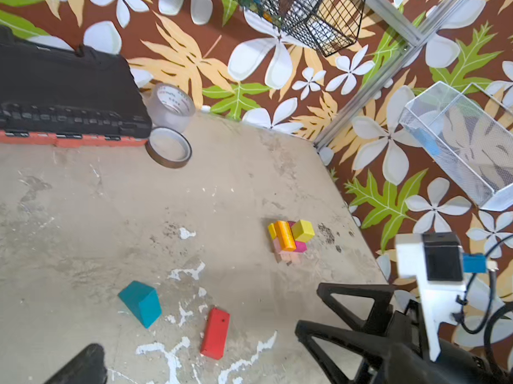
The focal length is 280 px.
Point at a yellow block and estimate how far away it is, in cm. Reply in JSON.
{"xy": [282, 226], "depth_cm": 56.8}
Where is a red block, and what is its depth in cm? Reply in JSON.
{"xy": [214, 340], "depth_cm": 40.0}
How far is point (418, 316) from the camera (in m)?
0.264
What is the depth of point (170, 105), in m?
0.623
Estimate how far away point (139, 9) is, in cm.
52.9
